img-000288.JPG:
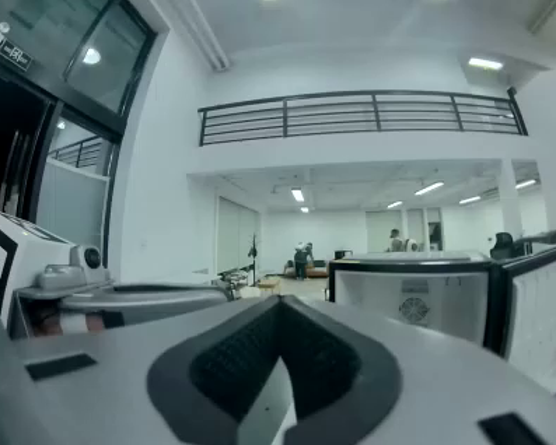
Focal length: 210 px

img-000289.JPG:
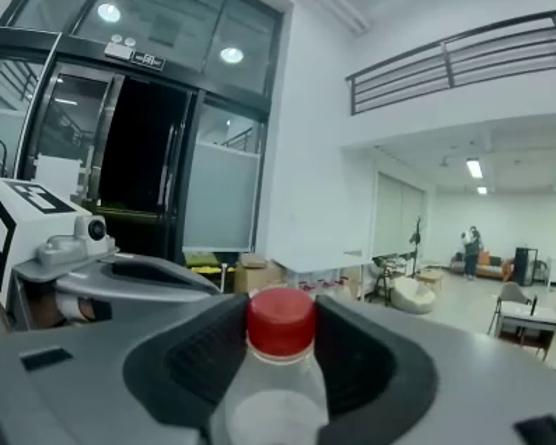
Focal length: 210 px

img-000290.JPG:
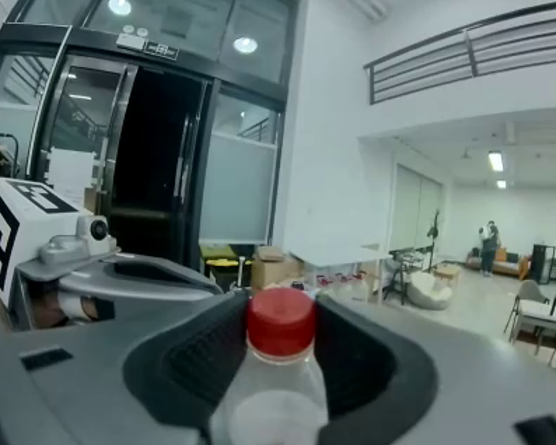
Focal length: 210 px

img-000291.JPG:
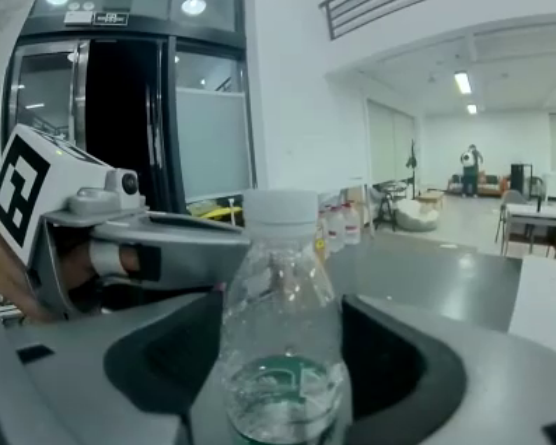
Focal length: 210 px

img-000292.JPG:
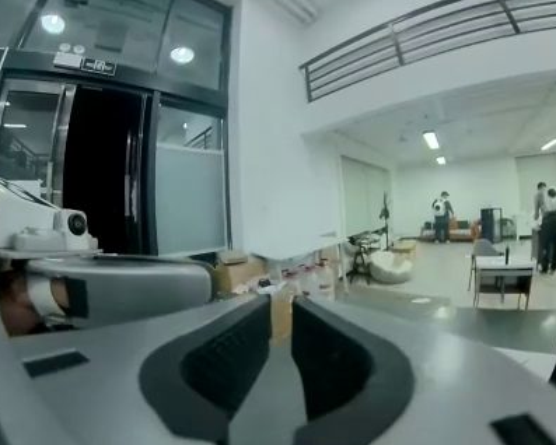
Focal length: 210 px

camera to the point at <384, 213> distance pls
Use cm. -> The point at <384, 213> sits about 506 cm away.
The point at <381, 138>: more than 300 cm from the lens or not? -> yes
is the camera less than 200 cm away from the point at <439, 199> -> no
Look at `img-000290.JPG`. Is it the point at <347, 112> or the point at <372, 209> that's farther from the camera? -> Farther: the point at <372, 209>
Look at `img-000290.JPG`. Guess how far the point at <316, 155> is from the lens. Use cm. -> 252 cm, roughly.
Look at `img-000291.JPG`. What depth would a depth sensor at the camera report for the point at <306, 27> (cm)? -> Roughly 225 cm from the viewpoint.
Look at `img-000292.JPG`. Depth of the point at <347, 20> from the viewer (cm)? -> That's 238 cm.
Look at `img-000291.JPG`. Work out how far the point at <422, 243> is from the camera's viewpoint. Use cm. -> Estimated at 238 cm.
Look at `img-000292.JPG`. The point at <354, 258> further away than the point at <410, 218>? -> no
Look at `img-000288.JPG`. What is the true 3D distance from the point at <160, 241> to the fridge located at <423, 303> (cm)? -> Straight line: 310 cm.
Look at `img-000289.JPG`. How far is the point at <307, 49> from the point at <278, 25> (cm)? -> It comes to 70 cm.
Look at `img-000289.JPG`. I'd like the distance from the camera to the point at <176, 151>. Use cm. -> 211 cm.
